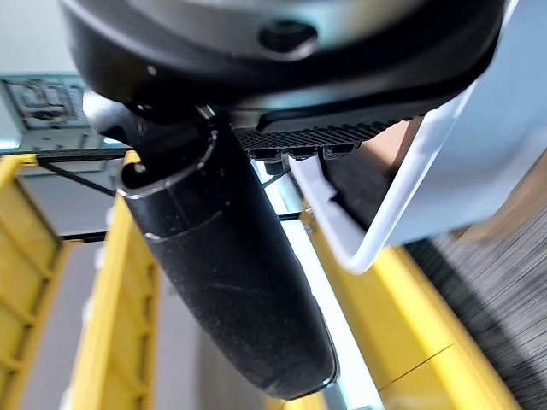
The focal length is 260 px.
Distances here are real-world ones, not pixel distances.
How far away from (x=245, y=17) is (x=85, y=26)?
26 mm

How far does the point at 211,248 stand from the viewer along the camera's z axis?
6.5 centimetres

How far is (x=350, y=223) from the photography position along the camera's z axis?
539 millimetres

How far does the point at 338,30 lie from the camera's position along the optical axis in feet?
0.140

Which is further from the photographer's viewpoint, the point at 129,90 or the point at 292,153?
the point at 292,153

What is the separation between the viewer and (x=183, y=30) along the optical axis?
4.2cm

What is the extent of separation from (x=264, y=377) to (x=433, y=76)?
0.094 meters

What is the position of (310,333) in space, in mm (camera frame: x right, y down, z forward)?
(12, 40, 85)

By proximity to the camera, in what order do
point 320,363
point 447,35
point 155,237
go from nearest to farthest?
point 447,35, point 155,237, point 320,363

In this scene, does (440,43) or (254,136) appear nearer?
(440,43)

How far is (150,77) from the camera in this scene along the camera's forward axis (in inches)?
1.86

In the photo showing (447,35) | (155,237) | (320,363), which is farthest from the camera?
(320,363)

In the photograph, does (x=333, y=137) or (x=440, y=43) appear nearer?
(x=440, y=43)

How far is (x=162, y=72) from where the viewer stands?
0.152 feet

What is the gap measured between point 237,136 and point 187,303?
0.162ft

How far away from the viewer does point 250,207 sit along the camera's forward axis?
66mm

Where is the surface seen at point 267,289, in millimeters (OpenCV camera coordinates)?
(-1, 22, 73)

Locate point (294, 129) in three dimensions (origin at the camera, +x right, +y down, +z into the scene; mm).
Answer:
(6, -23, 71)

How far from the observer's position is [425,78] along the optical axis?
1.97 inches

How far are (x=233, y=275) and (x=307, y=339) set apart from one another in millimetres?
37

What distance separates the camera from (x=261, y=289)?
72 millimetres
